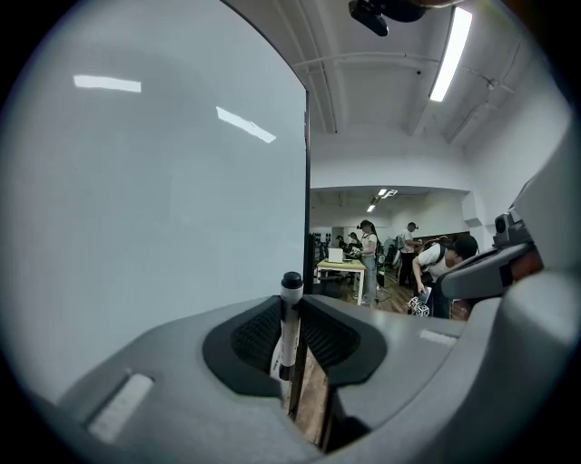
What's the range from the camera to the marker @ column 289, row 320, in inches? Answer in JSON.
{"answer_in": 4.0}

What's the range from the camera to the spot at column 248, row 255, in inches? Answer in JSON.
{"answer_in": 7.8}

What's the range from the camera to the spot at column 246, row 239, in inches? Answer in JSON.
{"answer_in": 7.7}

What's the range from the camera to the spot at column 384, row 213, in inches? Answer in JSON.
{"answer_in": 152.1}

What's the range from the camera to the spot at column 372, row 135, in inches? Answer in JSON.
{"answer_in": 83.1}

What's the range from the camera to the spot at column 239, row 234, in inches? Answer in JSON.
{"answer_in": 7.3}

